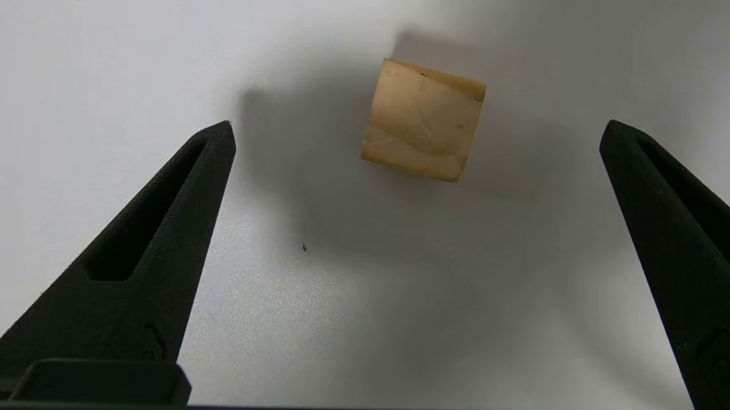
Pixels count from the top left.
[request] Can I get the width of the cube in centimeters?
[reply] 2.6 centimetres.
[request] Can you tell how far the cube is from the camera in centimeters?
[reply] 11.4 centimetres.
